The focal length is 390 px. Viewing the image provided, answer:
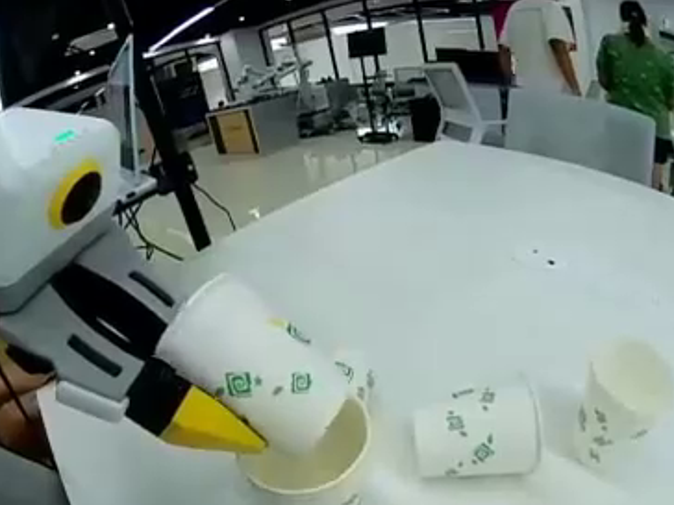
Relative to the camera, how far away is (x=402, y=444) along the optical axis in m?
0.271

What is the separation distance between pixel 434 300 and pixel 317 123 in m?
5.031

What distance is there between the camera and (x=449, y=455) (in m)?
0.216

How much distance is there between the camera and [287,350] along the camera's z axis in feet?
0.552

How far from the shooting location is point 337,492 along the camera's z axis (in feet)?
0.555

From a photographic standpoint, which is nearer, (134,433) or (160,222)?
(134,433)

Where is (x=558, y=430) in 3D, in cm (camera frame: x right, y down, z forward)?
(18.6, 13.1, 25.7)

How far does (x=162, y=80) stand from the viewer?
5192 millimetres

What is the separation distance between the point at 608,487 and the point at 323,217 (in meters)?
0.598

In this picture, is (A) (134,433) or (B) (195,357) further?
(A) (134,433)

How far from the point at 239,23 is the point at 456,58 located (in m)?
3.633

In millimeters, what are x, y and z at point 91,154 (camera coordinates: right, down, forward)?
(-83, -40, 115)

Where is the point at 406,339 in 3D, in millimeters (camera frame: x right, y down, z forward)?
(71, 86, 381)

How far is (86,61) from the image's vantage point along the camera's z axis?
4.383 meters

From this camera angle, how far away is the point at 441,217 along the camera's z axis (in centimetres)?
63.8

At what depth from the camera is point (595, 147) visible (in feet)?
2.837

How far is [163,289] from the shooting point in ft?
0.588

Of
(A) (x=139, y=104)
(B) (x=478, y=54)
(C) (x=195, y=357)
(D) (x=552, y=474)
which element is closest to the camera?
(C) (x=195, y=357)

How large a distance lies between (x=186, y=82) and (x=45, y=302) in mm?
6320

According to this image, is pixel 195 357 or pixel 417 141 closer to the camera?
pixel 195 357

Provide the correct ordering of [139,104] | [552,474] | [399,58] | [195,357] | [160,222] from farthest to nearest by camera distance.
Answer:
[399,58]
[160,222]
[139,104]
[552,474]
[195,357]

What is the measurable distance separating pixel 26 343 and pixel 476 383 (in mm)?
330

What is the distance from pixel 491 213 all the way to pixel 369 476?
1.683 ft
